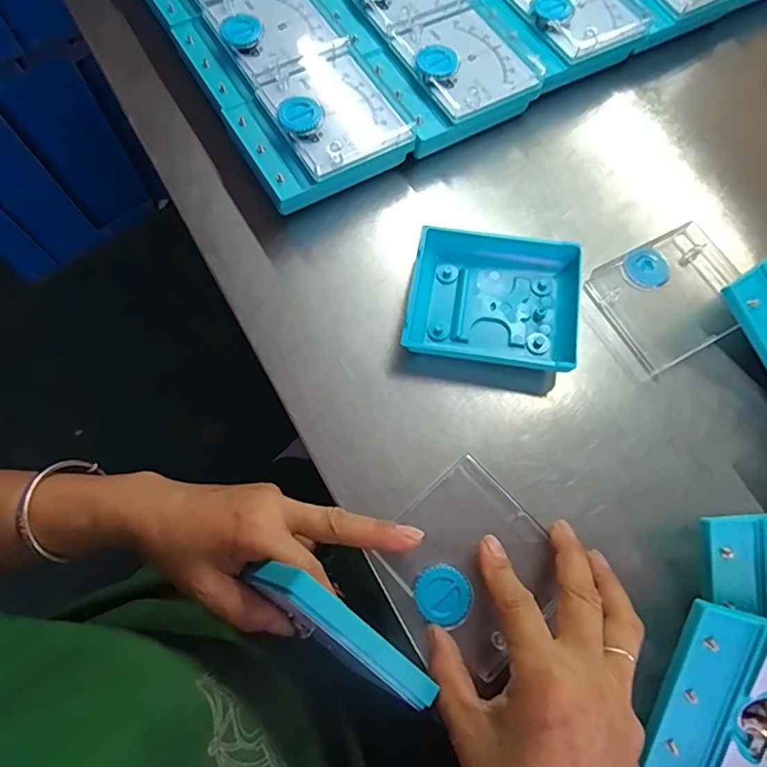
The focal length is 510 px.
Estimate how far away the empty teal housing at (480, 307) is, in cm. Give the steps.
Edge pixels: (409, 289), (579, 310)
True size ≈ 11.9 cm
Size in pixels = √((579 - 409)² + (310 - 289)²) = 171 px
Distance from the camera = focal length × true size / size in pixels = 510 × 11.9 / 171 = 35.5 cm
